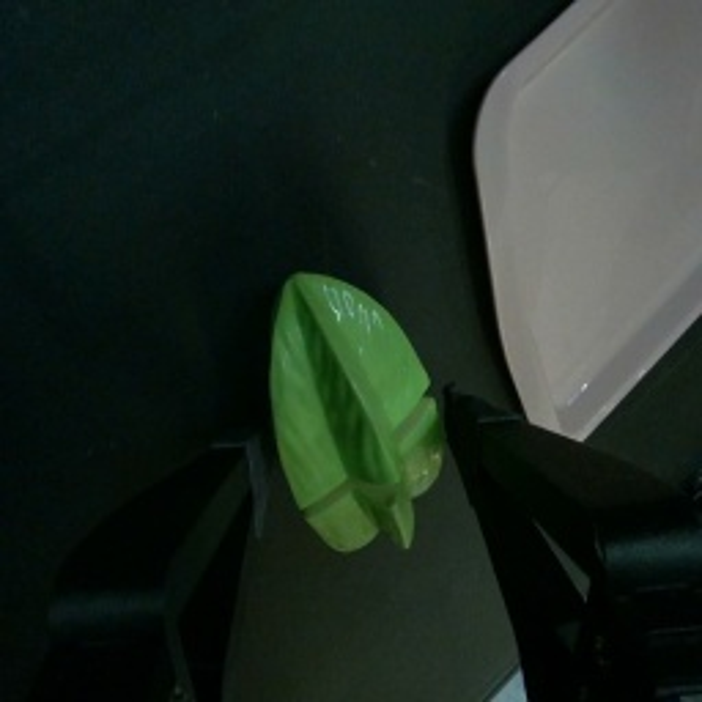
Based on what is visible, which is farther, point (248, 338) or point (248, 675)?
point (248, 675)

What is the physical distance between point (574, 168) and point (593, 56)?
3.1 centimetres

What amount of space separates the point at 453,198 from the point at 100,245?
0.381 ft

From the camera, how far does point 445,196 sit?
156mm

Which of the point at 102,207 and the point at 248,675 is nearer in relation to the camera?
the point at 102,207

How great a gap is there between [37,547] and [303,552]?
0.094 metres

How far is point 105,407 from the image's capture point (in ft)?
0.441

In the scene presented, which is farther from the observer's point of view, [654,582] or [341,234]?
[341,234]

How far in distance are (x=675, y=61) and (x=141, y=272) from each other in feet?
0.703

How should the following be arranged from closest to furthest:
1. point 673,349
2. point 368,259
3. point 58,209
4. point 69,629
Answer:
point 69,629
point 58,209
point 368,259
point 673,349

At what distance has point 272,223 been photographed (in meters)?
0.136

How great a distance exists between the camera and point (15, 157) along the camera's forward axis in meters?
0.108

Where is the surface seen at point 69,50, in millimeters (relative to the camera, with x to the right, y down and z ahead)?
(-70, -56, 105)

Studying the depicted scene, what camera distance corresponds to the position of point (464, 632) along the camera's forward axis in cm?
24.6

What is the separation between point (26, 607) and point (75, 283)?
0.090 meters

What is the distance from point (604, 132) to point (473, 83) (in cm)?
6.7

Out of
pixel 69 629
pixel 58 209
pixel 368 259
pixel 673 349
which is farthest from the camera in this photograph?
pixel 673 349

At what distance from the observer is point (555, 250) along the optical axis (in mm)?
182

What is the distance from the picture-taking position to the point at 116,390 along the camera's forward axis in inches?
5.28

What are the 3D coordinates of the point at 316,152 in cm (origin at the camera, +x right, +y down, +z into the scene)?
(-1.1, -4.7, 13.4)

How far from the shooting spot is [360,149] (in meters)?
0.139

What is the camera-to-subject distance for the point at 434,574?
0.721 feet

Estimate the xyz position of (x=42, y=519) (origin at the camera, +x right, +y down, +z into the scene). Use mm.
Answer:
(-101, 40, 138)
